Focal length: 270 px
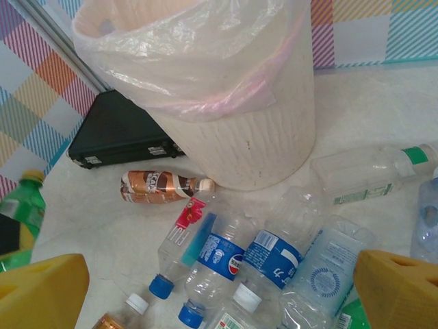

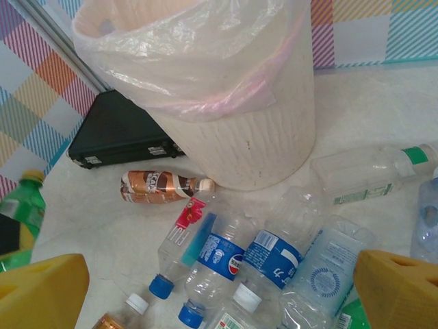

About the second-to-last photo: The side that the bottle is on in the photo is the left.
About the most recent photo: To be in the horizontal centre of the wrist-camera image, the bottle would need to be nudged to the right.
